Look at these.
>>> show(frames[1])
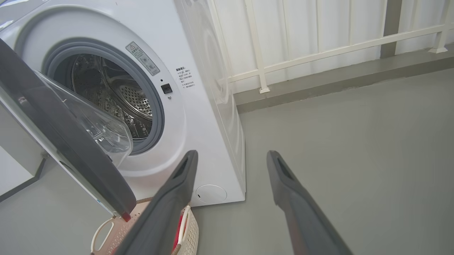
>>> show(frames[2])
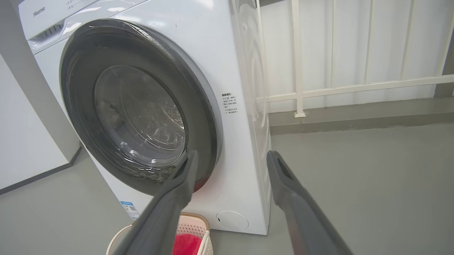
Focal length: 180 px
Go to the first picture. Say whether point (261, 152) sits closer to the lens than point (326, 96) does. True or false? true
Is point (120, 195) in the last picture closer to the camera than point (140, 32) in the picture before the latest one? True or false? false
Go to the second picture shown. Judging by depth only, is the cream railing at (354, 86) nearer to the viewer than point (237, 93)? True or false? false
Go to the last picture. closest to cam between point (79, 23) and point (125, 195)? point (79, 23)
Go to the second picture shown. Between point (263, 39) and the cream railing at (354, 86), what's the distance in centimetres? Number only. 57.0
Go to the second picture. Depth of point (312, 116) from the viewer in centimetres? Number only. 106.1
